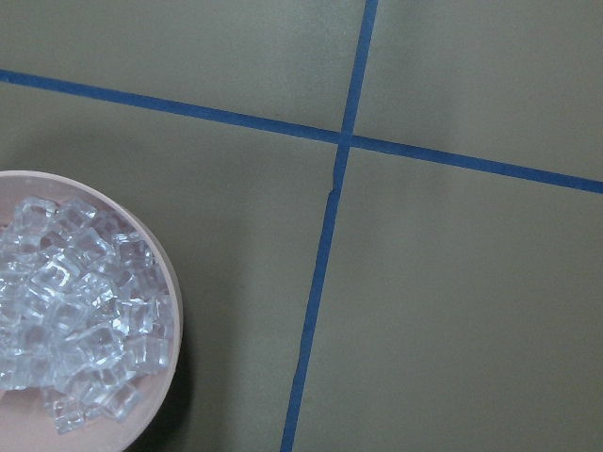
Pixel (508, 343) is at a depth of 0.375 m.
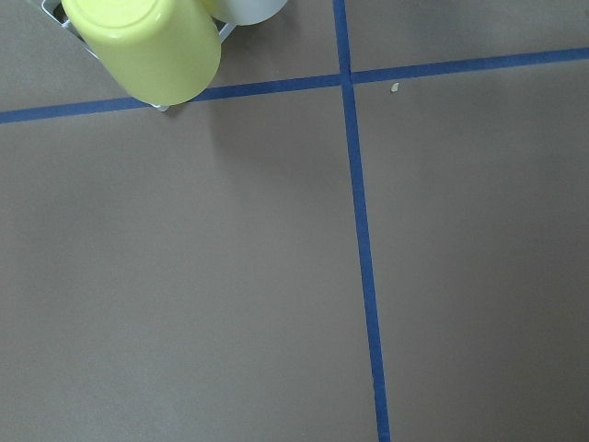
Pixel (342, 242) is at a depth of 0.361 m.
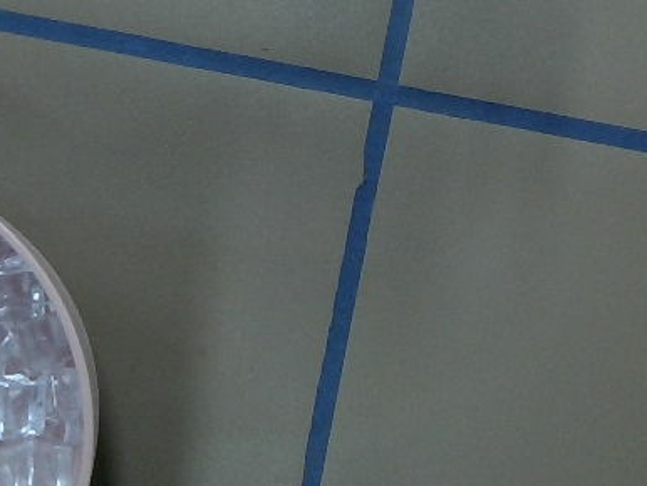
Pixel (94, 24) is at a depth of 0.368 m.
